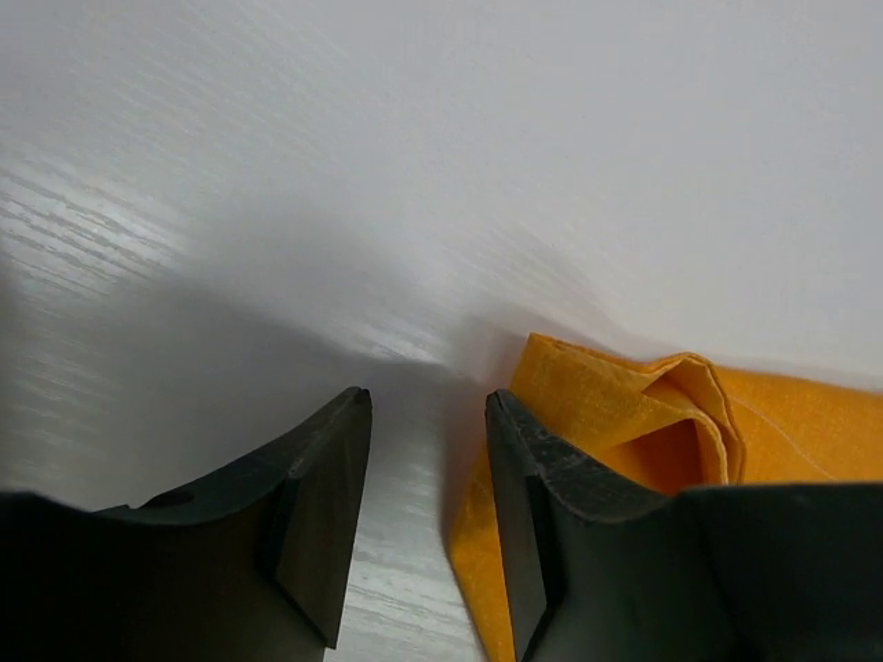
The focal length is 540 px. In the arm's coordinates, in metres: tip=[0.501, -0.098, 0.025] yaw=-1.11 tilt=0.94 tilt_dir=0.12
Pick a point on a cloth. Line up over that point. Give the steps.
Cloth: pixel (777, 435)
Going straight down, the gripper lands at: (412, 393)
Gap right in the picture ≈ 0.134 m
Gap up in the picture ≈ -0.022 m
Picture right, in the arm's axes = (cos(yaw), sin(yaw)) = (cos(-1.11), sin(-1.11)) = (0.445, -0.896)
Picture up, in the arm's axes = (-sin(yaw), cos(yaw)) = (0.896, 0.445)
Move = gap right × picture right + gap up × picture up = 0.134 × (0.445, -0.896) + (-0.022) × (0.896, 0.445) = (0.040, -0.130) m
Target = tip + move = (0.501, -0.098) + (0.040, -0.130) = (0.541, -0.228) m
Length of the move = √(0.040² + (-0.130)²) = 0.136 m
Lined up before moving (within 0.02 m)? 0.136 ≥ 0.02, so no
